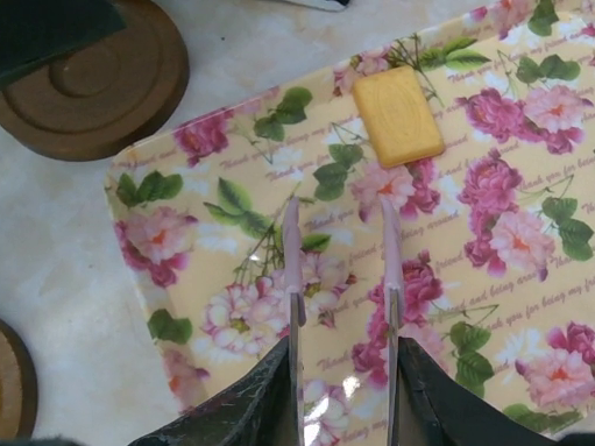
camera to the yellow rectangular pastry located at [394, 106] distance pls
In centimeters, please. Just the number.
26.7
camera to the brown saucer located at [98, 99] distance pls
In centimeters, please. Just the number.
27.3
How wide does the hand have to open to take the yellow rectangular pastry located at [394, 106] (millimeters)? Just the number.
35
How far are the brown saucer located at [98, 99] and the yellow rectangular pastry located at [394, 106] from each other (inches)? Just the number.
6.4
